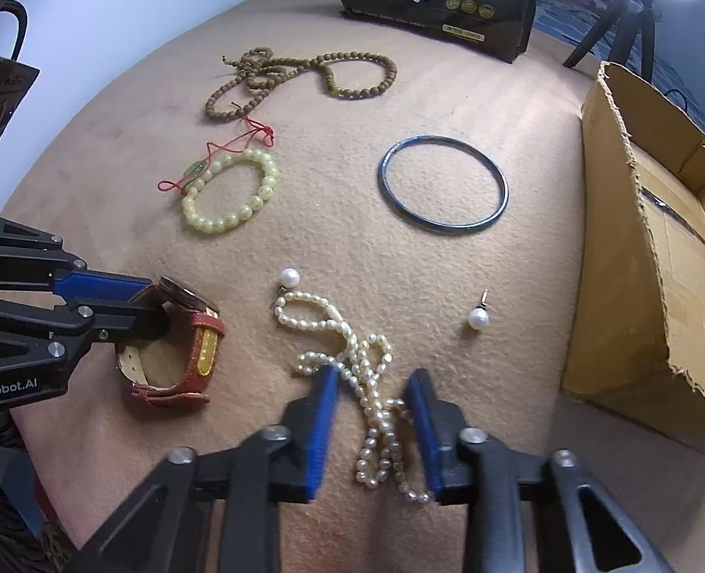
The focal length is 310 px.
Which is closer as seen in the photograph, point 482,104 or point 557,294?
point 557,294

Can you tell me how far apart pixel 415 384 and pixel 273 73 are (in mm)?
272

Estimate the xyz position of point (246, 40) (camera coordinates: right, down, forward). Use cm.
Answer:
(-13.4, -30.0, 27.7)

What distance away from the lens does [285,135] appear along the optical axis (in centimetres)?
18.2

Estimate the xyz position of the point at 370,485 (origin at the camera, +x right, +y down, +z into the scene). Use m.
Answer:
(0.006, 0.076, 0.101)

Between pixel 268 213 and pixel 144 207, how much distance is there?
0.322 ft

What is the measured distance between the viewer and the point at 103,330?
103 millimetres

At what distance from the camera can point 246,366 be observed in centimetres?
12.5

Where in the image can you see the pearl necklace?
(361, 363)

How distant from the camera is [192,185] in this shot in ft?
0.553

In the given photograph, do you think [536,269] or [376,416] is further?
[536,269]

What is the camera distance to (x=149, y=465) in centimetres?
10.7

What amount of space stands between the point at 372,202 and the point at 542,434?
5.34 inches

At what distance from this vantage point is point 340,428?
4.43 inches

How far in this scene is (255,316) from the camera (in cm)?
13.3

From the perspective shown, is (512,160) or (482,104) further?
(482,104)

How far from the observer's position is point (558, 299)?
0.413 feet

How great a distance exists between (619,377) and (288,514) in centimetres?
13.1
